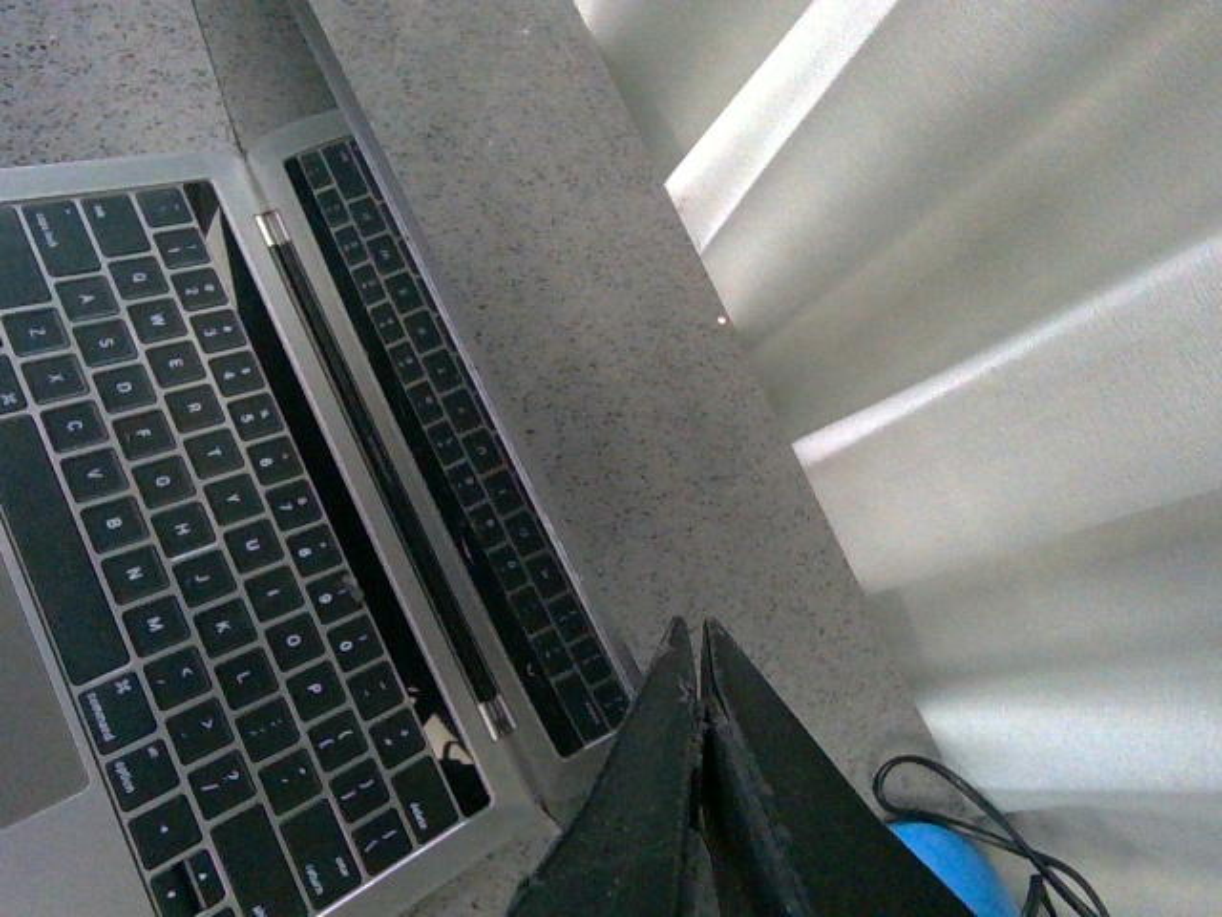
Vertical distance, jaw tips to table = 21.5 centimeters.
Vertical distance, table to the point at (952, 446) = 9.0 centimeters.
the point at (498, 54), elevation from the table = 0.0 centimeters.
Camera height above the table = 30.3 centimeters.
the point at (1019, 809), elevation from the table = 3.4 centimeters.
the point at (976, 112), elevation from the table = 15.8 centimeters.
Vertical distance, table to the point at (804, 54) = 11.7 centimeters.
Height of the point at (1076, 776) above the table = 7.4 centimeters.
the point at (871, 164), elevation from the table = 11.4 centimeters.
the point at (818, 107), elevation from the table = 11.5 centimeters.
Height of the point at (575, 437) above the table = 0.0 centimeters.
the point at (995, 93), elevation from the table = 16.8 centimeters.
